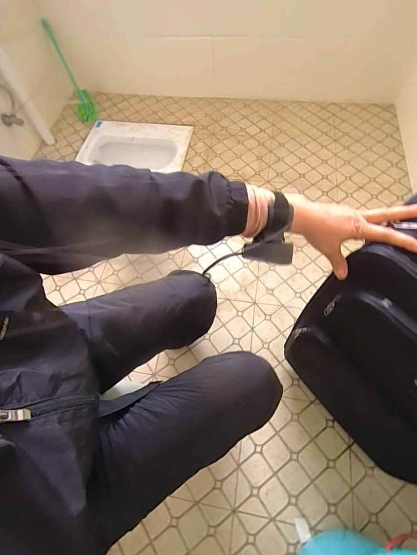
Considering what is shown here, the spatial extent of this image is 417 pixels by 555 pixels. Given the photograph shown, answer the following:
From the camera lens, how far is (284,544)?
2.339 ft

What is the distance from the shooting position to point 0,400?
0.650 ft

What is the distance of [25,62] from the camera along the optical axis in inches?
51.30

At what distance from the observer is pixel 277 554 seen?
2.312 feet

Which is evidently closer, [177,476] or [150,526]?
[177,476]

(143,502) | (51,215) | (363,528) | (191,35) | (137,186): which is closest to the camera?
(51,215)

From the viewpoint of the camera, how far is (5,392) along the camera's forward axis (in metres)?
0.201

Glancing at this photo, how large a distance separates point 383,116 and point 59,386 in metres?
1.824

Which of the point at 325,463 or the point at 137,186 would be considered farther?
the point at 325,463

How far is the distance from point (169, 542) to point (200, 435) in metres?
0.517

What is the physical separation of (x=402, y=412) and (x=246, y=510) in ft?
1.728

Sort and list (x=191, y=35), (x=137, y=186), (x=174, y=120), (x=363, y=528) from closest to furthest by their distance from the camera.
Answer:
(x=137, y=186)
(x=363, y=528)
(x=191, y=35)
(x=174, y=120)

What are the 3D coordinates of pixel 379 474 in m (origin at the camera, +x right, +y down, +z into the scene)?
(0.465, 0.535, 0.769)

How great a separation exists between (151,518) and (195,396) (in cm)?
54.2

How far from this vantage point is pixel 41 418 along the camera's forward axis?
0.714 ft

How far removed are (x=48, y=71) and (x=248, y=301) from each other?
4.861ft

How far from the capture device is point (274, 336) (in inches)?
37.88

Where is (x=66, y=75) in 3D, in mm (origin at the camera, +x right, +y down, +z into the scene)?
(-727, -1032, 1447)

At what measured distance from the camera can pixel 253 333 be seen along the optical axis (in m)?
0.973

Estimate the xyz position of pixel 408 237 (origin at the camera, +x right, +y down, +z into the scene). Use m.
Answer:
(0.266, -0.053, 0.376)

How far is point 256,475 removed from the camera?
786 mm

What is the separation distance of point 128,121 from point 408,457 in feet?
5.878

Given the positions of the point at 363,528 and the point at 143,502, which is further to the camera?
the point at 363,528
